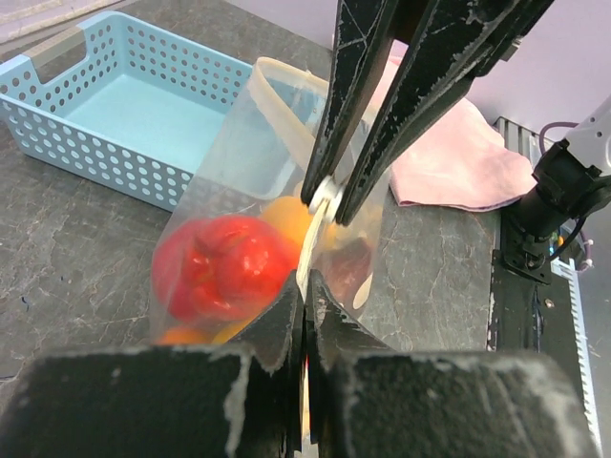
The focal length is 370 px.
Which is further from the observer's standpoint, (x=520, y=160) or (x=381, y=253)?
(x=520, y=160)

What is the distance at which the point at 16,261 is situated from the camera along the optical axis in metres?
0.327

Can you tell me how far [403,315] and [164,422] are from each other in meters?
0.398

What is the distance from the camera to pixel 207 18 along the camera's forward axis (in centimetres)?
68.9

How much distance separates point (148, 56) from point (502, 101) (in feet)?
2.137

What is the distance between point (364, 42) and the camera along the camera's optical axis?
0.104m

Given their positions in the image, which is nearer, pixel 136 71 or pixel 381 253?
pixel 381 253

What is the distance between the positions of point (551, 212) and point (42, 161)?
2.026 ft

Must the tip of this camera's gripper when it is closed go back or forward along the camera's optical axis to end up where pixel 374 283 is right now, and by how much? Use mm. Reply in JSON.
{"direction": "forward", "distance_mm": 270}

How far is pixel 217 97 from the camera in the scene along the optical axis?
0.504m

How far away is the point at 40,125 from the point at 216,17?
0.472 metres

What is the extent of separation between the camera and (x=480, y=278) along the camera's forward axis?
0.469m

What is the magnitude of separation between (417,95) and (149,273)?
1.052 feet

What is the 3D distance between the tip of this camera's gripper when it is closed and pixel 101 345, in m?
0.244

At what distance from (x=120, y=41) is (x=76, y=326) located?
0.371 metres

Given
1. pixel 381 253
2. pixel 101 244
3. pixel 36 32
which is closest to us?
pixel 101 244

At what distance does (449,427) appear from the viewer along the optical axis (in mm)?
29

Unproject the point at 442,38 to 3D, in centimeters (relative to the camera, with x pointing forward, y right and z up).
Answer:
(9.7, 3.4, 5.0)

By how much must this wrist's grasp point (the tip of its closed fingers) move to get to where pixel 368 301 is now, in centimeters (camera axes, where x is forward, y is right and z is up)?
(25.3, 6.4, -6.0)

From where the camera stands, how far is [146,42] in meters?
0.477

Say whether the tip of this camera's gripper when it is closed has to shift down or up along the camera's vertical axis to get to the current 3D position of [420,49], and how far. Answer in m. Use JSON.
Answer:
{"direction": "up", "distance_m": 0.068}

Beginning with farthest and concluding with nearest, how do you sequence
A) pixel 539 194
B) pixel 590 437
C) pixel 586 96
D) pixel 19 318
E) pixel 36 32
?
pixel 586 96, pixel 36 32, pixel 539 194, pixel 19 318, pixel 590 437

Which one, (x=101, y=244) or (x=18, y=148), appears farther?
(x=18, y=148)

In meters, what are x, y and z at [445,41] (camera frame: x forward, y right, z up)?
(0.097, 0.035, 0.049)

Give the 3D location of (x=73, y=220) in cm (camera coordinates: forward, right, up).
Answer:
(36.6, -23.5, 0.7)

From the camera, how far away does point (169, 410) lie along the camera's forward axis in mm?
30

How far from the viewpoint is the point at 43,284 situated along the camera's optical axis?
0.322 m
